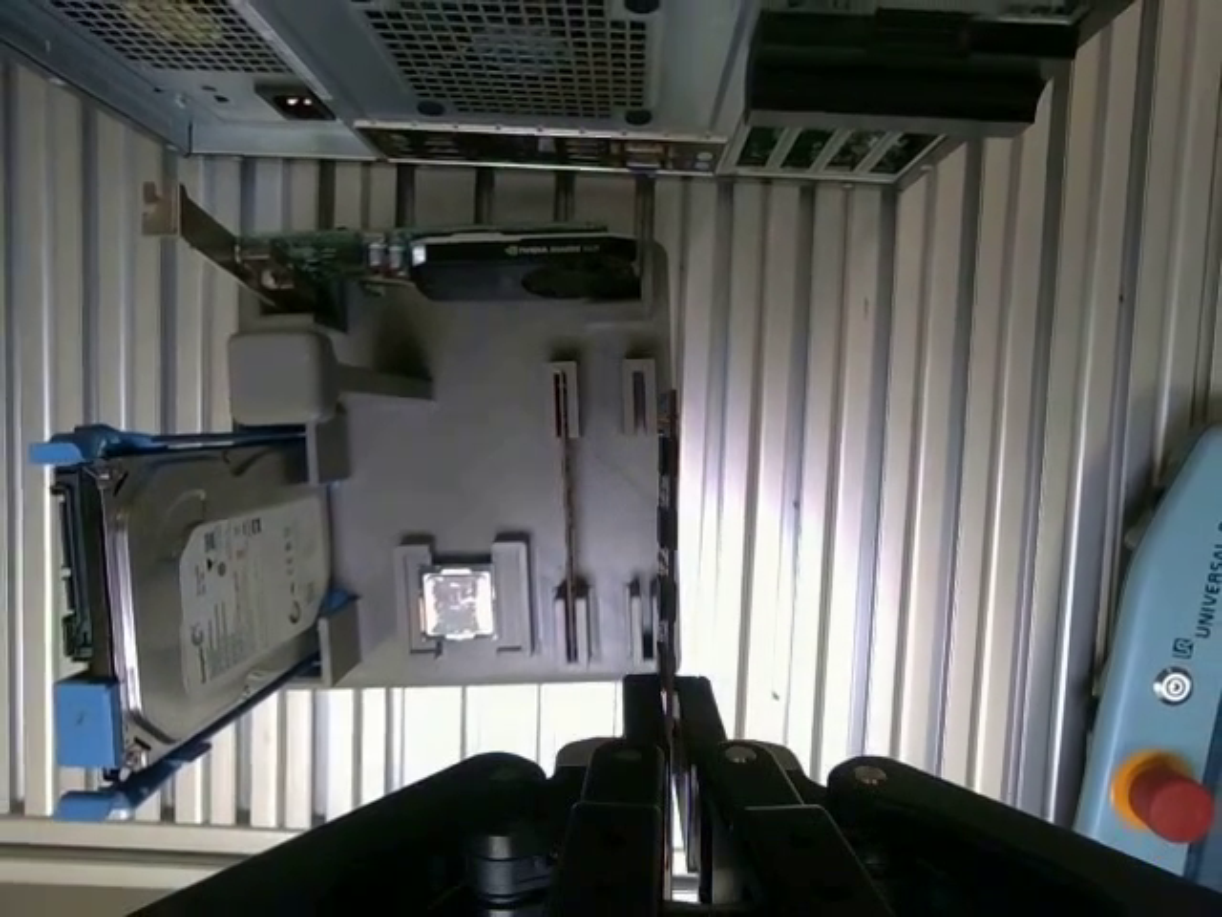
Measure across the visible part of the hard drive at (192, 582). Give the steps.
Physical span ~ 9.9 cm
Endpoints: (189, 450), (197, 735)
Apparent span = sqrt((197 - 189)**2 + (735 - 450)**2) = 285 px
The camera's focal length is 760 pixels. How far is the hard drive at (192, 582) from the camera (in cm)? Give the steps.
Depth = focal length * physical span / apparent span = 760 * 9.9 / 285 = 26.4 cm
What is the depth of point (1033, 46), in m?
0.213
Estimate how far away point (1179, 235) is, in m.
0.367
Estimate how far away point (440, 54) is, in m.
0.250
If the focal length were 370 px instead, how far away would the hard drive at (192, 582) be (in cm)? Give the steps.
Depth = focal length * physical span / apparent span = 370 * 9.9 / 285 = 12.9 cm
